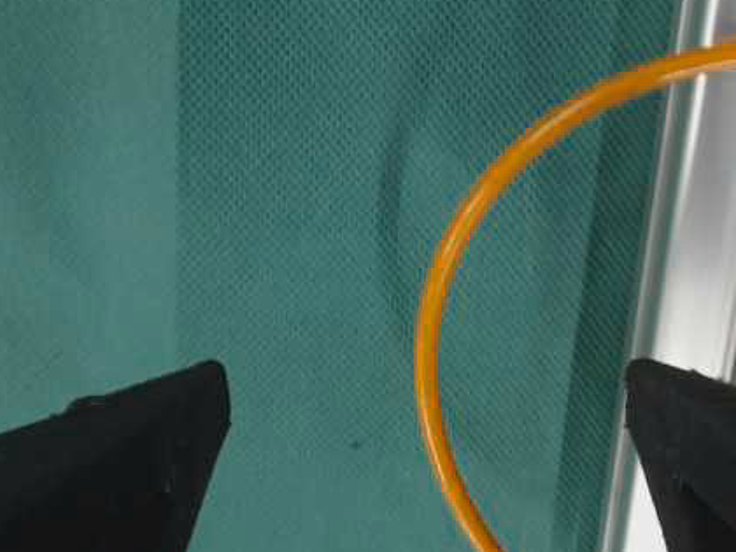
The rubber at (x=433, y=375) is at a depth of 8.1 in.
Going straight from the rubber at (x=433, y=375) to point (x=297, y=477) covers 2.1 in.
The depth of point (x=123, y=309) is 9.2 in.
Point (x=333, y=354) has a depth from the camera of 9.2 in.
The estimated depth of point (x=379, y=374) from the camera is 9.2 in.
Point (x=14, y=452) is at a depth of 4.1 in.
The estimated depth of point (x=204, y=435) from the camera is 5.8 in.
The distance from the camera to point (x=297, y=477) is 9.6 in.
